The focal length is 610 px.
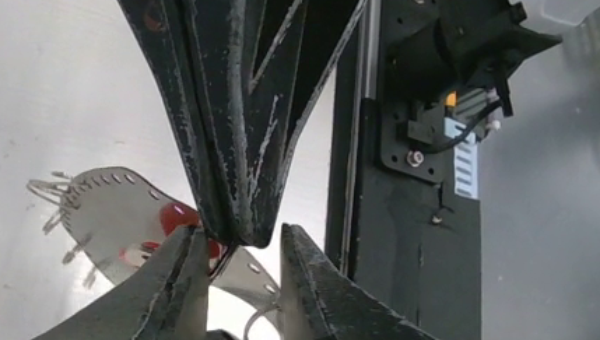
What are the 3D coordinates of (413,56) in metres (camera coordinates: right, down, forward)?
(0.095, -0.096, 0.523)

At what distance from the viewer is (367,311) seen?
0.092 meters

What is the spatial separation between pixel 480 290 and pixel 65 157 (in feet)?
1.174

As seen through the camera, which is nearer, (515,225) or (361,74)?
(361,74)

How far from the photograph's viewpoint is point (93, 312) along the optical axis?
8.8 cm

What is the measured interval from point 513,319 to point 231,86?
1.595 feet

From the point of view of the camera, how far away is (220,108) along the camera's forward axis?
5.15 inches

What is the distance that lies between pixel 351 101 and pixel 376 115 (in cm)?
2.5

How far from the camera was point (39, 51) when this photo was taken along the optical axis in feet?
1.295

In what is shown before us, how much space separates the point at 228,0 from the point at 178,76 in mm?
20

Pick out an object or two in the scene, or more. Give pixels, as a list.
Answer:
- thin wire ring [260,329]

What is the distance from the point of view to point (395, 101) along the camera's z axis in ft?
1.763

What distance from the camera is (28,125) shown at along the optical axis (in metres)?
0.377

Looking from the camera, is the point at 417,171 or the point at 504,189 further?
the point at 504,189

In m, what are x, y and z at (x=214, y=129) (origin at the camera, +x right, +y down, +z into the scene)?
(-0.019, -0.009, 0.133)

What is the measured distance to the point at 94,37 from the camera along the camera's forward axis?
41.7cm

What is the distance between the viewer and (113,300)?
0.308 feet

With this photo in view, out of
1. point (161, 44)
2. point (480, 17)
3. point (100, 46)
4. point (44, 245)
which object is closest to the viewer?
point (161, 44)
